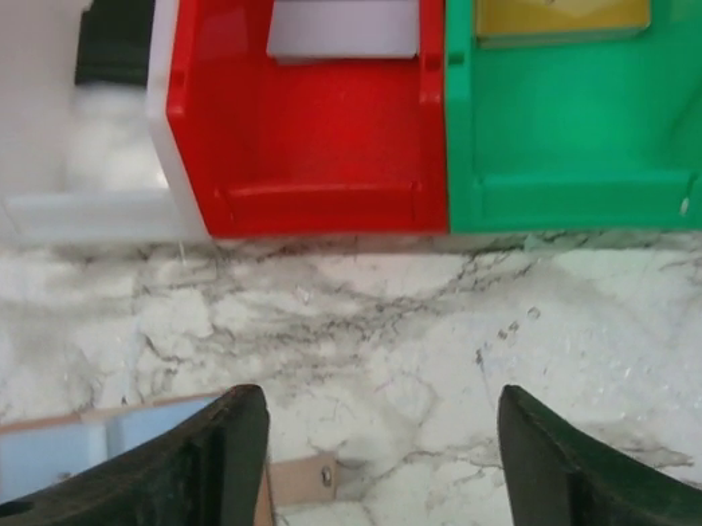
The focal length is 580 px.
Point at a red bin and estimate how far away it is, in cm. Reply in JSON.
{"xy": [308, 140], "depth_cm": 32.1}
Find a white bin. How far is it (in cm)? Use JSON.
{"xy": [0, 120], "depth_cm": 29.8}
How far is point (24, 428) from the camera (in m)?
0.32
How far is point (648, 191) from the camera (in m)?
0.26
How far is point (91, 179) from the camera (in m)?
0.34
